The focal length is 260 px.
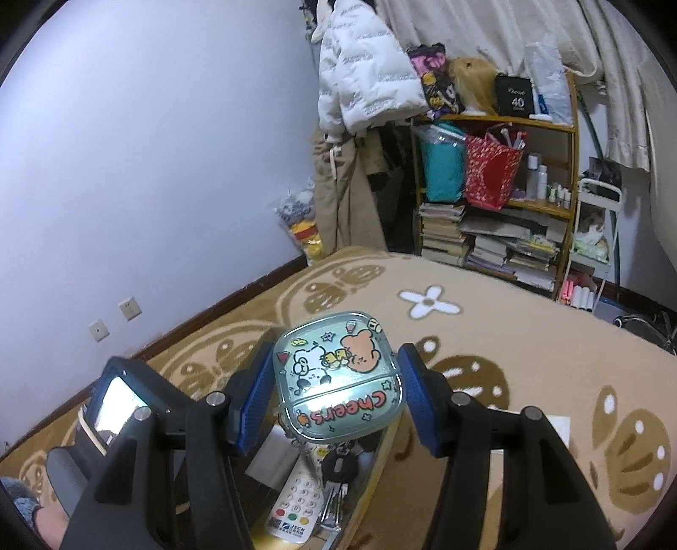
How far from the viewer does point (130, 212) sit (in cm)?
80.9

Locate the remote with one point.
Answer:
(292,508)

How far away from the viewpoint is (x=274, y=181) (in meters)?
1.22

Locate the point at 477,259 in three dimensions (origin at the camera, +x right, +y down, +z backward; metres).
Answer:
(0.618, -0.096, -1.034)

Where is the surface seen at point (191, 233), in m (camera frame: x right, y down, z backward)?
(-0.652, -0.215, -1.026)

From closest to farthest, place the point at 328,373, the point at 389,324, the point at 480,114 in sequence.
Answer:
1. the point at 328,373
2. the point at 389,324
3. the point at 480,114

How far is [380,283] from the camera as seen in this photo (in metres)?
0.50

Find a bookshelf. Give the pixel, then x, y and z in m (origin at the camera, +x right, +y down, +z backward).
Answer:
(541, 207), at (0.777, -0.282, -0.735)

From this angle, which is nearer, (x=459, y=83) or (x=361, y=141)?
(x=459, y=83)

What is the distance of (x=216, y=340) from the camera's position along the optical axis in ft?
1.44

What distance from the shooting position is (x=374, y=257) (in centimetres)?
61.6

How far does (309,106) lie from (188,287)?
113.3cm

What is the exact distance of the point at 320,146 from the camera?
3.470 ft

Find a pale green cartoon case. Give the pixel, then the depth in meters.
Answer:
[339, 372], 0.104 meters

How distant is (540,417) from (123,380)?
0.20 meters

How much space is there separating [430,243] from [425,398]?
1145 millimetres

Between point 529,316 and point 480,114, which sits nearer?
point 529,316

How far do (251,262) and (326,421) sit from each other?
4.138 ft

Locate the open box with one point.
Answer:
(381, 461)

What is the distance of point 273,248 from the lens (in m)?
1.33

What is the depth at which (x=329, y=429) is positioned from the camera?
9.6 cm

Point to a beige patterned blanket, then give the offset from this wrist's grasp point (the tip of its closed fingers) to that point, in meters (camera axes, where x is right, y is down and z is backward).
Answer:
(508,339), offset (0.248, 0.048, -0.185)
